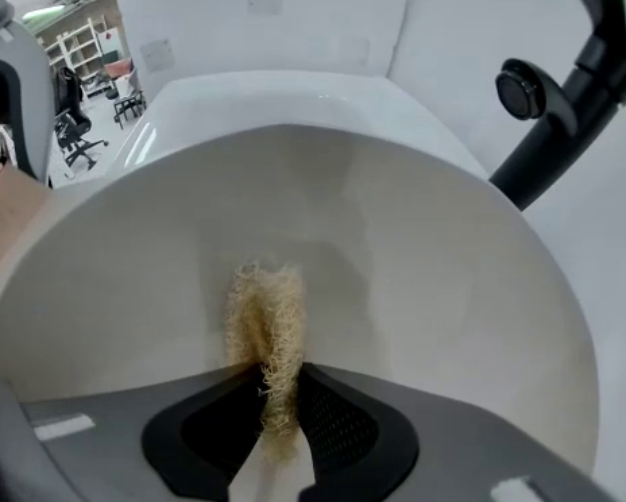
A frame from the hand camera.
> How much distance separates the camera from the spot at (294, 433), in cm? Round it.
9 cm.
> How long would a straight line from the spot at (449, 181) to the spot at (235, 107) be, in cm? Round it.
27 cm.
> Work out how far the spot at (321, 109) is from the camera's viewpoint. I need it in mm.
252 mm.
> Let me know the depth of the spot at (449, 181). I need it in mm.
188 mm.
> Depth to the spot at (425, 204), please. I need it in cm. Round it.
17 cm.
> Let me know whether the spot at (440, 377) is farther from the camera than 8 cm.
Yep.
